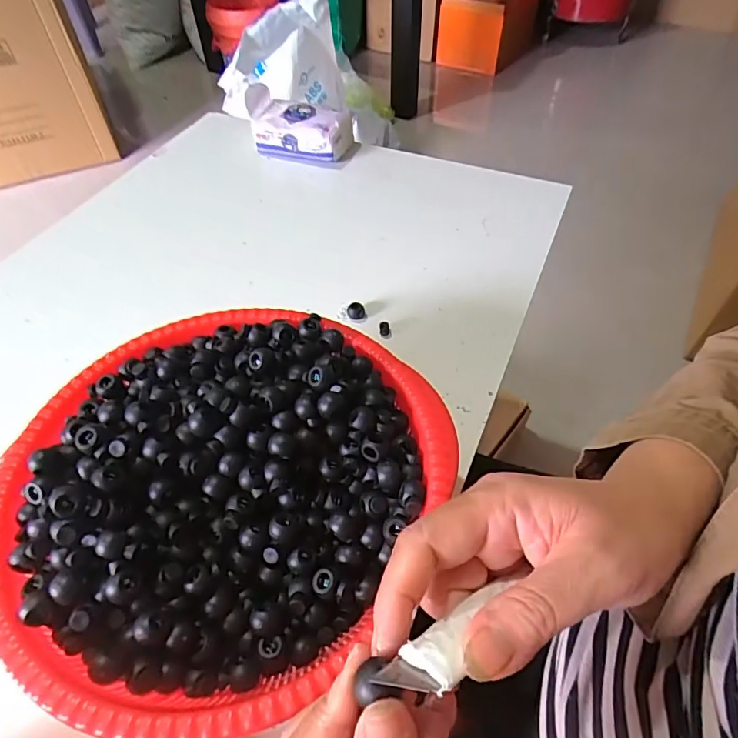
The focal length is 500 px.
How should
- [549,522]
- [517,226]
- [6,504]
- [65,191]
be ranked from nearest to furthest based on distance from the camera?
[549,522], [6,504], [517,226], [65,191]

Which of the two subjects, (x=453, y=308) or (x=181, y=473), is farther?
(x=453, y=308)

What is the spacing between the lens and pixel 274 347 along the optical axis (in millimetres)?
317

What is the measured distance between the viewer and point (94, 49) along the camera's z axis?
2041mm

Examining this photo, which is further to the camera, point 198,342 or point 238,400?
point 198,342

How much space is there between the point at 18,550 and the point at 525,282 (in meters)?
0.430

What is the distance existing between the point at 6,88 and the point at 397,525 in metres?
1.644

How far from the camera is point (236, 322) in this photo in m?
0.342

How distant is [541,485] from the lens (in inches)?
7.64

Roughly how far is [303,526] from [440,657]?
0.129 metres

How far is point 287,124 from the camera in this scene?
1.985ft

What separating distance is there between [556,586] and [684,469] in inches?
3.84

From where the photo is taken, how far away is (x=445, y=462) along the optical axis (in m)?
0.268

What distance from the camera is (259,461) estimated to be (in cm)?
27.8

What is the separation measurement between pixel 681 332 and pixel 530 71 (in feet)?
3.732

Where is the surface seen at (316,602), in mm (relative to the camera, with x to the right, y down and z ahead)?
(-27, 120, 258)

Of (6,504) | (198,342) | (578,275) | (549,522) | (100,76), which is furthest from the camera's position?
(100,76)

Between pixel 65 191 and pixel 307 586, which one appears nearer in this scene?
pixel 307 586

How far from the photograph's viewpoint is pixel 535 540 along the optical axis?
0.610 ft

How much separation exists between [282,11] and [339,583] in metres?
1.481

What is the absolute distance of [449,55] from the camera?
1915 mm

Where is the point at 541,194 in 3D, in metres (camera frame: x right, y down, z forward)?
(0.196, -0.198, 0.569)

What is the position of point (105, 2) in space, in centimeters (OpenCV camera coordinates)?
(-100.6, -140.1, 191.1)
